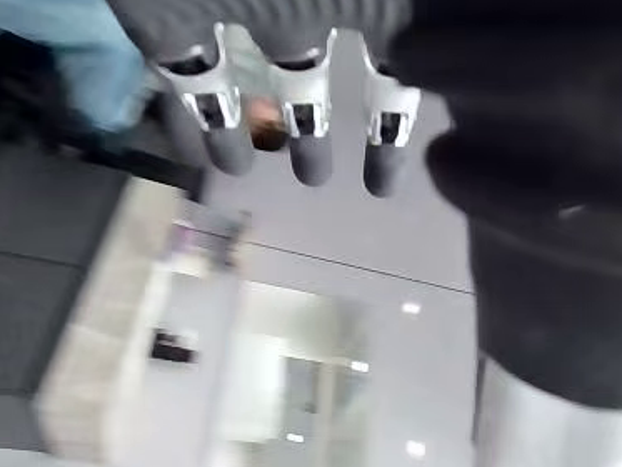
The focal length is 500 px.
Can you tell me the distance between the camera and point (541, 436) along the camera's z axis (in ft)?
0.243

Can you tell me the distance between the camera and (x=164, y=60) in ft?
0.427

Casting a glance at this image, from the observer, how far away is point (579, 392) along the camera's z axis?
0.067m

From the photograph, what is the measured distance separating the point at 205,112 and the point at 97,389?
1.181 meters

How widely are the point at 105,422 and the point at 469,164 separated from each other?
1.327m

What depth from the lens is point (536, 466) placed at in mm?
78

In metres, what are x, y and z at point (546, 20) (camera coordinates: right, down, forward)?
(0.026, -0.024, 0.055)

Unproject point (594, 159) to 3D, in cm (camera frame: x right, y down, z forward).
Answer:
(3.4, -0.9, 5.7)

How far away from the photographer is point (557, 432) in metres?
0.072

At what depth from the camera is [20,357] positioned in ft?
3.811

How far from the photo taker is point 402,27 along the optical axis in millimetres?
69

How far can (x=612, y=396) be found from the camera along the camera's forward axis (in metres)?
0.065

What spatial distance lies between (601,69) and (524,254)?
0.024m

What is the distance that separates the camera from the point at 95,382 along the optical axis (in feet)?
3.864

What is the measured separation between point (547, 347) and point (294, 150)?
0.129 meters

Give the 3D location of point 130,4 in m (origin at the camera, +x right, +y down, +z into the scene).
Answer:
(-0.032, -0.042, 0.100)

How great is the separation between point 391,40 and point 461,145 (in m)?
0.019
